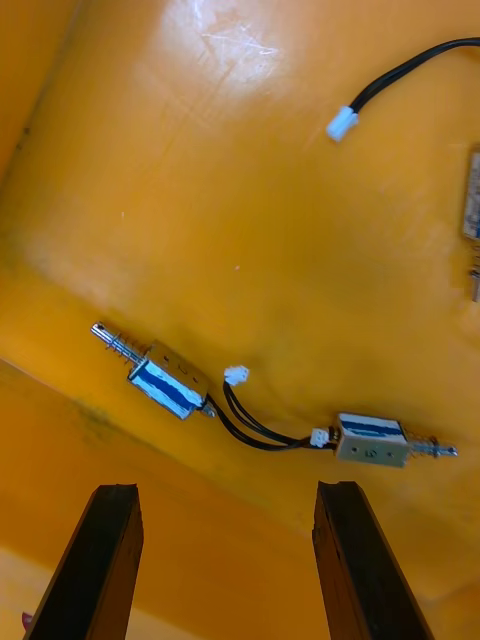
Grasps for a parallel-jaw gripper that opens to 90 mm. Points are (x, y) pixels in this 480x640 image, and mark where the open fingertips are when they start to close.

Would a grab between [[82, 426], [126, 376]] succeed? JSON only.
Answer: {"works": false, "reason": "misses"}

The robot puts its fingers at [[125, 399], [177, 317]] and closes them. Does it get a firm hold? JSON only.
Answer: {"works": true}

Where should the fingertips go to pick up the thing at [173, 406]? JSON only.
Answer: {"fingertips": [[134, 393], [186, 336]]}

